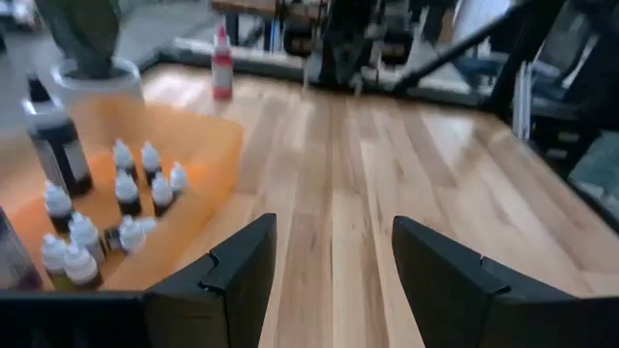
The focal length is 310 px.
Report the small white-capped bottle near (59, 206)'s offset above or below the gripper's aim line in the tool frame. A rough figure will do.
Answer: 2 inches down.
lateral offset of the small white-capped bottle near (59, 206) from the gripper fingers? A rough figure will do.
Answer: 9 inches left.
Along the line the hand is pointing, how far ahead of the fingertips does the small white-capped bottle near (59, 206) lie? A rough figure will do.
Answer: 5 inches.
